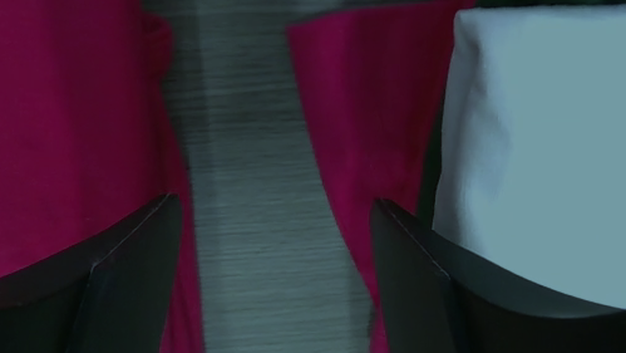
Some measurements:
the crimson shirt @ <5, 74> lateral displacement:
left by 3.0 in
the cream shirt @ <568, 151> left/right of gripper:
right
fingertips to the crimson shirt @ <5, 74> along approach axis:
1.0 in
